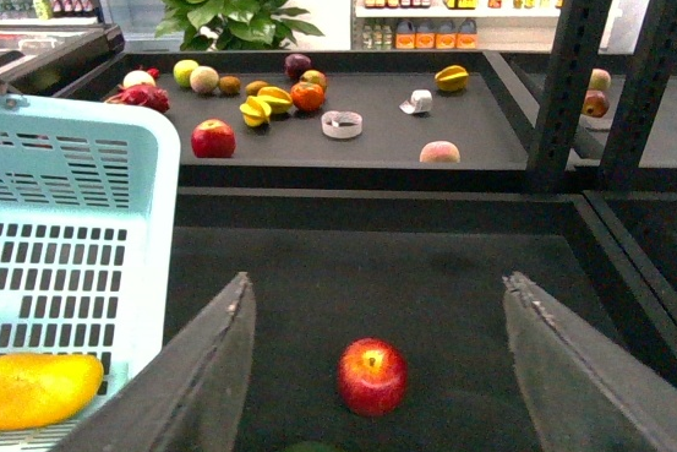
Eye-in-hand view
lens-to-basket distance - 19.8 in
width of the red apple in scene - 3.0 in
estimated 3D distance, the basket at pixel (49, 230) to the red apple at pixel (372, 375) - 14.7 in
